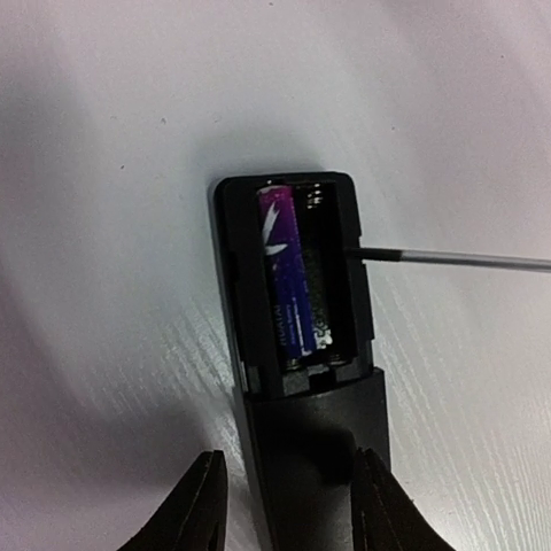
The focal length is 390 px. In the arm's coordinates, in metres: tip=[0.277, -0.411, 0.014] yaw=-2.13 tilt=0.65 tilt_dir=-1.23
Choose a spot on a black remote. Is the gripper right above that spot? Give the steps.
Black remote: pixel (316, 419)
Where the gripper would land: (287, 470)
Error right in the image: about 0.007 m
Error up in the image: about 0.014 m
Image right, in the arm's axes = (cos(yaw), sin(yaw)) = (cos(-2.13), sin(-2.13)) = (-0.531, -0.848)
Image up, in the arm's axes = (-sin(yaw), cos(yaw)) = (0.848, -0.531)
Move = error right * image right + error up * image up = 0.007 * (-0.531, -0.848) + 0.014 * (0.848, -0.531) = (0.008, -0.013) m
Goal = tip + move = (0.277, -0.411) + (0.008, -0.013) = (0.285, -0.424) m
Length of the move = sqrt(0.008^2 + (-0.013)^2) = 0.015 m
Lined up (within 0.02 m)? 0.015 < 0.02, so yes
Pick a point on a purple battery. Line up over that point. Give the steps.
Purple battery: pixel (285, 276)
Where the gripper would land: (287, 470)
Error right in the image: about -0.001 m
Error up in the image: about 0.050 m
Image right, in the arm's axes = (cos(yaw), sin(yaw)) = (cos(-2.13), sin(-2.13)) = (-0.531, -0.848)
Image up, in the arm's axes = (-sin(yaw), cos(yaw)) = (0.848, -0.531)
Move = error right * image right + error up * image up = -0.001 * (-0.531, -0.848) + 0.050 * (0.848, -0.531) = (0.043, -0.026) m
Goal = tip + move = (0.277, -0.411) + (0.043, -0.026) = (0.320, -0.437) m
Length of the move = sqrt(0.043^2 + (-0.026)^2) = 0.050 m
Lined up already (within 0.02 m)? 0.050 >= 0.02, so no
